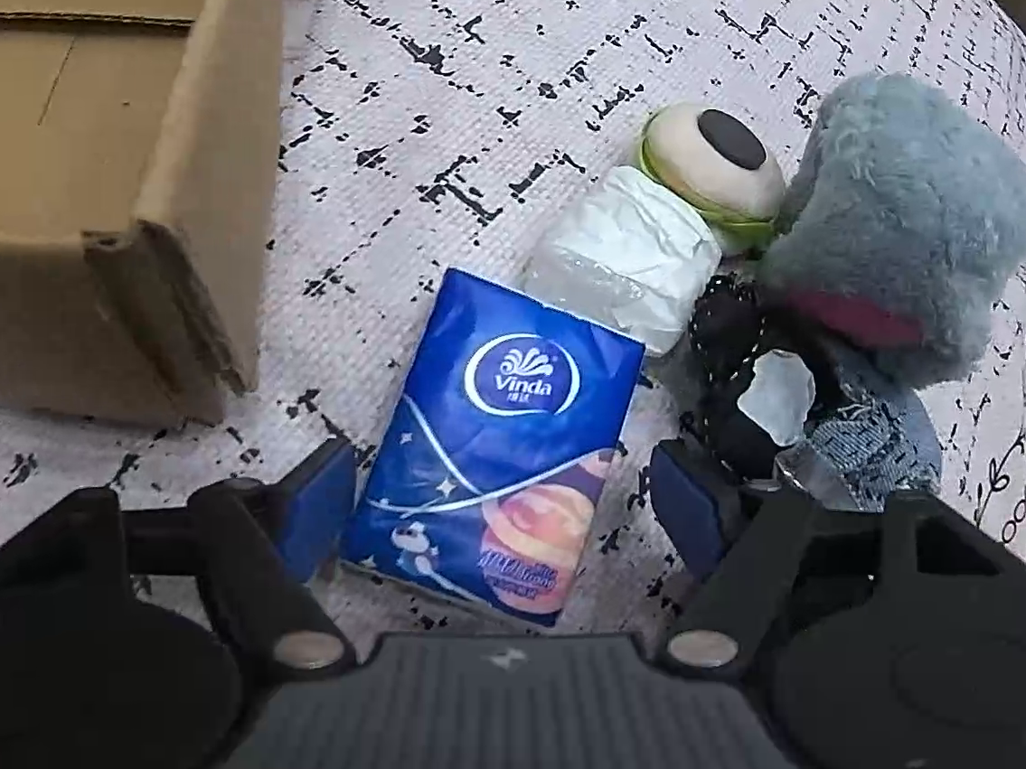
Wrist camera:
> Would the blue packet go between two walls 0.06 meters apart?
Yes.
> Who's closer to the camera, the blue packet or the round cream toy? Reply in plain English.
Between the round cream toy and the blue packet, the nearer to the camera turns out to be the blue packet.
